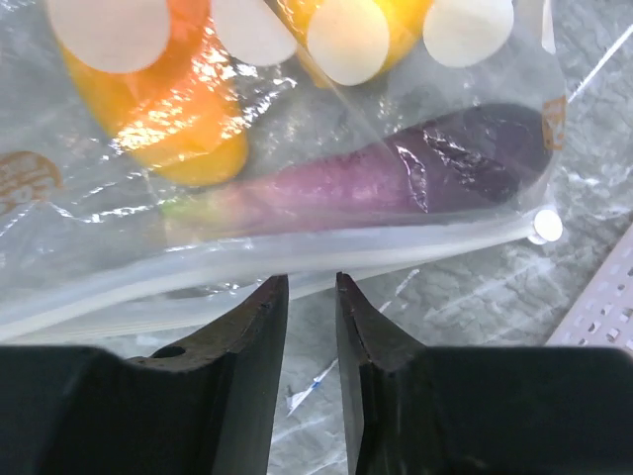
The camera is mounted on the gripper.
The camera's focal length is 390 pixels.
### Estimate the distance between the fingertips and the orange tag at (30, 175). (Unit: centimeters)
14.4cm

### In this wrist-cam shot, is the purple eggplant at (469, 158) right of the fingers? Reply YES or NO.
YES

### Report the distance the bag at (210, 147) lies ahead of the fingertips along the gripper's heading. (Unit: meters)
0.047m

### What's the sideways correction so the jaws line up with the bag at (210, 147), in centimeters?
Left 4.1cm

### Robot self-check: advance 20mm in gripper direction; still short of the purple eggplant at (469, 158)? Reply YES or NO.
YES

